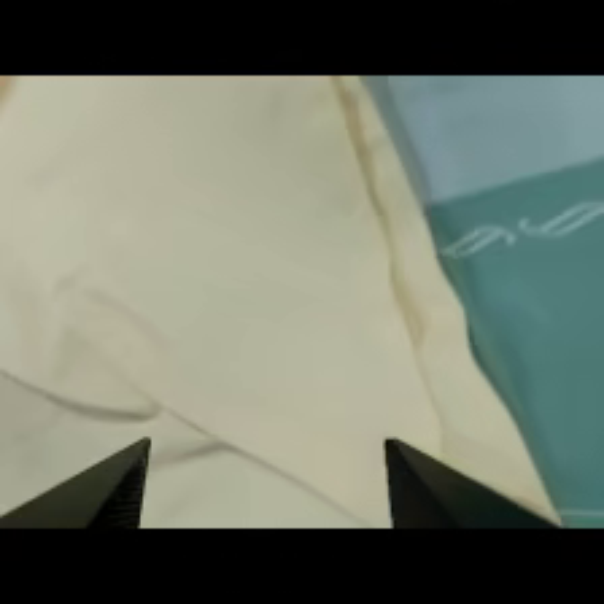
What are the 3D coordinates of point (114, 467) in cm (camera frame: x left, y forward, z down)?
(4.0, 16.8, 3.6)

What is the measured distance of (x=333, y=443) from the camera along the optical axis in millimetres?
324

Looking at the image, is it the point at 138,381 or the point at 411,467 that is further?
the point at 138,381

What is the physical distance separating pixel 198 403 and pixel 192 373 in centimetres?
1.9

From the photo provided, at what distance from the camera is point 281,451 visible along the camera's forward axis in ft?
1.136

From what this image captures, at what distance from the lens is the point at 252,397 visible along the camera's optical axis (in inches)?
13.73

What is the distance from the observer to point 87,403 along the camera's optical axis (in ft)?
1.456

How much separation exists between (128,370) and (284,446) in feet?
0.411

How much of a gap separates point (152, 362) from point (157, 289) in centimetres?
4.9

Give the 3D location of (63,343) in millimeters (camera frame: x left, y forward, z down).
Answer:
(142, 442, 6)

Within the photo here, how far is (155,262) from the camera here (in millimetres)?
365

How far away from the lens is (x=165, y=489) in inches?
16.23

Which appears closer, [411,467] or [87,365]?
[411,467]

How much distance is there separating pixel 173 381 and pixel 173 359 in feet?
0.048

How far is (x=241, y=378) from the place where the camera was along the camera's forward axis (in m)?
0.350

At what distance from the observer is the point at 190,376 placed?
1.224ft

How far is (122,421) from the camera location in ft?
1.399

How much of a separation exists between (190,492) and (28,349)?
0.575ft

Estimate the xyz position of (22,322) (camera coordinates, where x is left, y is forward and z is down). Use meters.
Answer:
(0.179, 0.463, -0.010)

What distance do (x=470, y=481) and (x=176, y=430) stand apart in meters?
0.259
